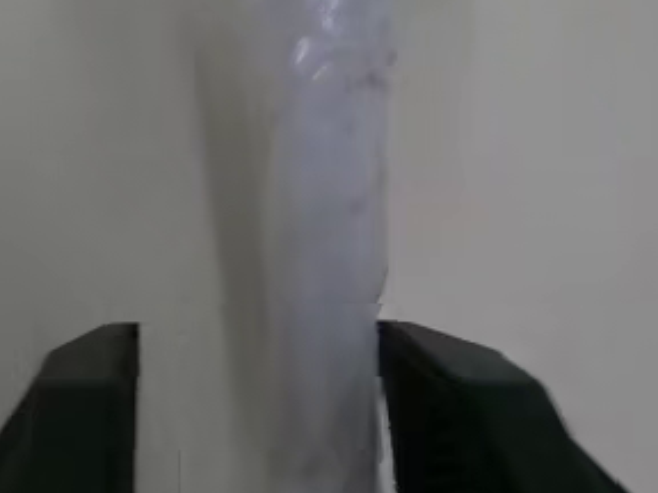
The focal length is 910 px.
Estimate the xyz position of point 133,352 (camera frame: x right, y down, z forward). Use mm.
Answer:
(-17, 10, 79)

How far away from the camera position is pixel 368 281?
93 millimetres

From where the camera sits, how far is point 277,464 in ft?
0.310

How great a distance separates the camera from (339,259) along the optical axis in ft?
0.300

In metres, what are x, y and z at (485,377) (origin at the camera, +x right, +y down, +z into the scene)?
(0.013, 0.011, 0.080)

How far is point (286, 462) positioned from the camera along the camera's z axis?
0.094 meters

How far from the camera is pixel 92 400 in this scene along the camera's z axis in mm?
70

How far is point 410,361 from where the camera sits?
3.33 inches

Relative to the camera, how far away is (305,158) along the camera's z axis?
90 mm

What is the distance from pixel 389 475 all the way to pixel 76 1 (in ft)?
0.207

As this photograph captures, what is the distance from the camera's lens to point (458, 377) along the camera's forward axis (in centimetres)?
7.9

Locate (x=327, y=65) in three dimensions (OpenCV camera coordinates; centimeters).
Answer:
(0.0, -1.8, 9.0)

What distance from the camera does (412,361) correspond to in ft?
0.277
